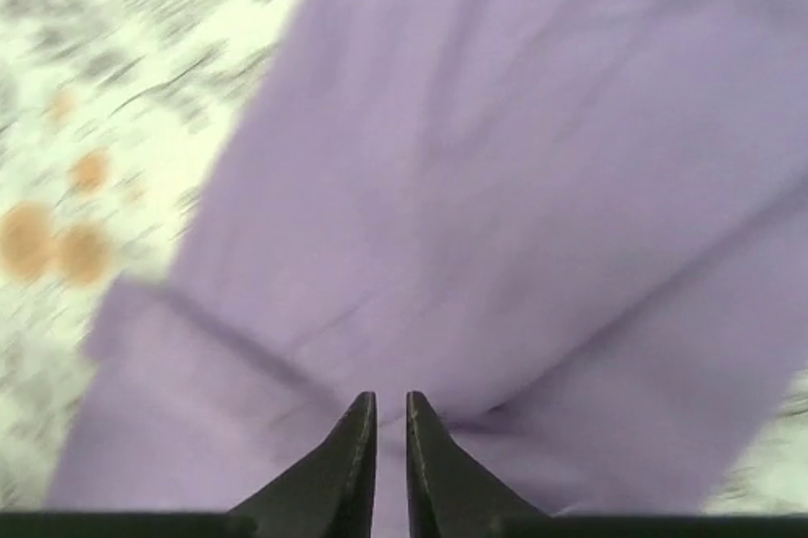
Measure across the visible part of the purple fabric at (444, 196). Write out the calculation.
Physical size ≈ 22.1 cm
Edges: (265, 82), (774, 407)
Size in the image = √((774 − 265)² + (407 − 82)²) = 604 px
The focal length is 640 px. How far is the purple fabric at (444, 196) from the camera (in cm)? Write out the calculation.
Depth = focal length × physical size / size in the image = 640 × 22.1 / 604 = 23.4 cm
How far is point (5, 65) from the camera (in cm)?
31.8
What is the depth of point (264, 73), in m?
0.262
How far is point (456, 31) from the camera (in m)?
0.231
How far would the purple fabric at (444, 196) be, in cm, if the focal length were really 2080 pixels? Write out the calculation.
Depth = focal length × physical size / size in the image = 2080 × 22.1 / 604 = 76.1 cm
